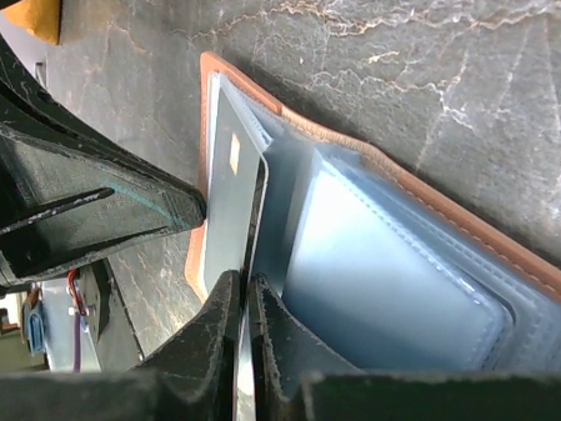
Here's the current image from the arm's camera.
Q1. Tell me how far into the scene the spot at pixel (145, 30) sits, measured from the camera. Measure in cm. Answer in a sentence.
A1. In camera coordinates, the spot at pixel (145, 30) has a depth of 25.1 cm.

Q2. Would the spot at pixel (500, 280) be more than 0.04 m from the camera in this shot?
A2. yes

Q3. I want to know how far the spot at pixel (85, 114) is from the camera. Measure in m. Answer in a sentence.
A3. The spot at pixel (85, 114) sits 0.400 m from the camera.

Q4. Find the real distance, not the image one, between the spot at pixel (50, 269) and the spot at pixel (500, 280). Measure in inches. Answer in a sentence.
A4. Taking depth into account, the spot at pixel (50, 269) and the spot at pixel (500, 280) are 6.6 in apart.

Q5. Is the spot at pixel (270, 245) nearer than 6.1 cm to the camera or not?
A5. no

